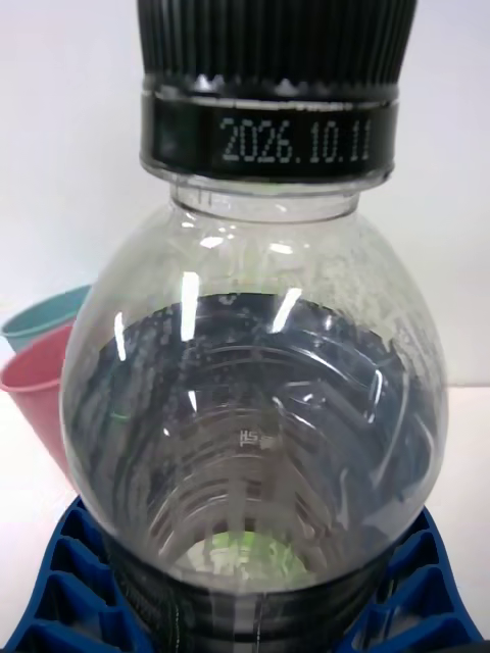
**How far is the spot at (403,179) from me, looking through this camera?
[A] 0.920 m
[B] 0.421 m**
B

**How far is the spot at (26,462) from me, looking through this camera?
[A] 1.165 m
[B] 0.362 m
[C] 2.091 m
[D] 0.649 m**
D

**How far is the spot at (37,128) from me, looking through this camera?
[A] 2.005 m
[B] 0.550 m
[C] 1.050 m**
B

